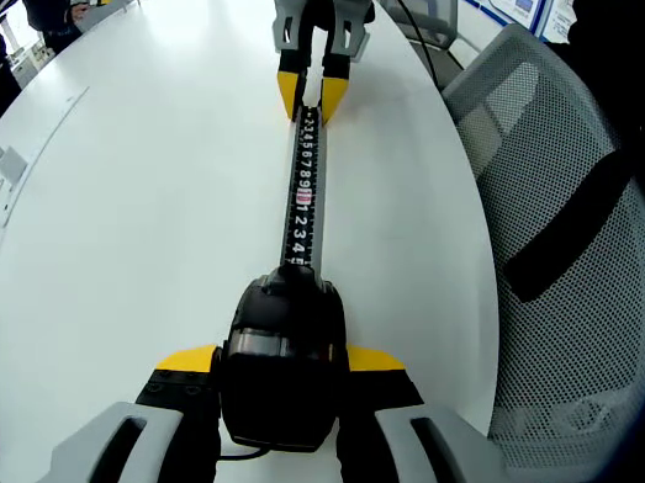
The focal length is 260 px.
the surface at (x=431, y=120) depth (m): 0.263
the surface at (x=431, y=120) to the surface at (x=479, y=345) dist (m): 0.240
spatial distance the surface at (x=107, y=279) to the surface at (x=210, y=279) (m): 0.096
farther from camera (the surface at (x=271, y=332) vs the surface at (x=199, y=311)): surface at (x=199, y=311)
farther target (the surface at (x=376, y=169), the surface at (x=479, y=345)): surface at (x=376, y=169)
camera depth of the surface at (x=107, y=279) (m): 0.160
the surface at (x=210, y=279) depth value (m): 0.173
